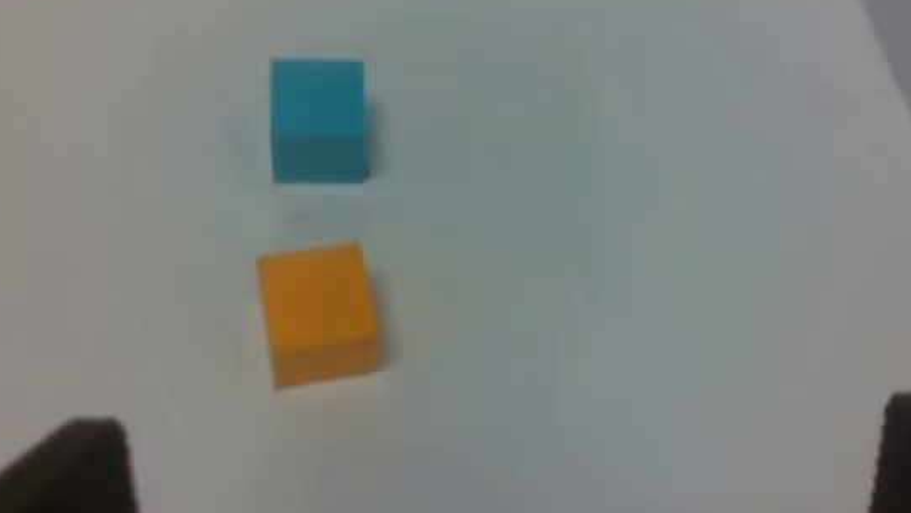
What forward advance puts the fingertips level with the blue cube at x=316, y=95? Roughly 324 millimetres.
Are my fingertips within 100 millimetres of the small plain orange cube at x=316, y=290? No.
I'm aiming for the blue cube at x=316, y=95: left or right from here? Left.
